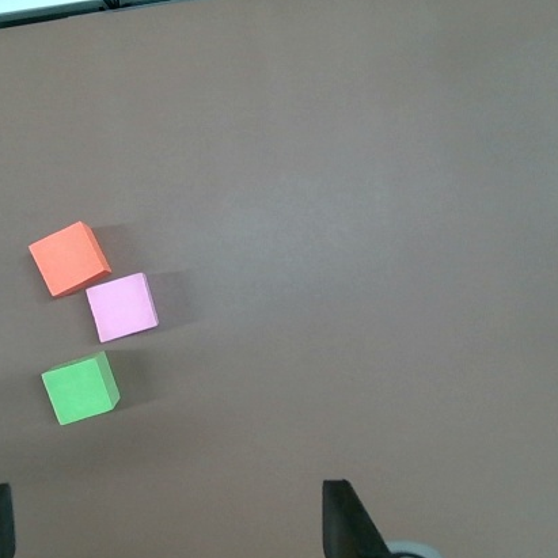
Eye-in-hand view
Prompt: If a hook dragged the orange cube @ <69, 257> horizontally until it lined up with the picture's centre, would it move left or right?
Response: Right.

Prompt: Which of right or left would make the claim 'the pink block @ <121, 302> isn't on the gripper's ___' the truth, judging by the camera view?
Response: Right.

Prompt: If each object's y is its pixel distance from the top edge of the image, which is nearer zero, the pink block @ <121, 302> or the green block @ <82, 386>?
Response: The pink block.

Prompt: Which image direction, right or left, takes a centred tool toward the orange cube @ <69, 257>?
Response: Left.

Prompt: Swinging the camera to the right, is the pink block @ <121, 302> lost from view later or earlier than the middle of the current shot?
Response: Earlier.

Prompt: A horizontal line sweeps up the photo from the bottom edge. Which of the pink block @ <121, 302> or the green block @ <82, 386> does it touch first?
Response: The green block.

